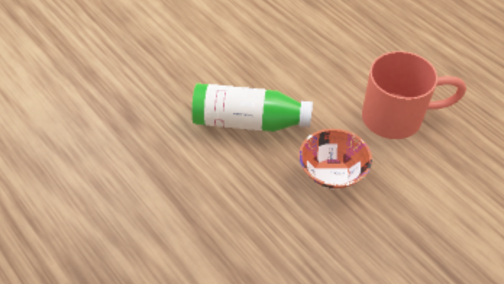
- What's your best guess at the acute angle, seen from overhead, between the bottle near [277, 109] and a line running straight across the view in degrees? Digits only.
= 7
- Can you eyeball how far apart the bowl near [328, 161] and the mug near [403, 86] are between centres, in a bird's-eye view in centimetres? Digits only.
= 12.0
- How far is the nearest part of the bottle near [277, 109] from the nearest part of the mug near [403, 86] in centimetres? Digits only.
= 6.4
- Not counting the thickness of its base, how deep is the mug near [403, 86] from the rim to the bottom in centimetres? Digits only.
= 6.7
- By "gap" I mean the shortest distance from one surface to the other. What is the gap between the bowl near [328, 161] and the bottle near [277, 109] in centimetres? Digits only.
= 2.1
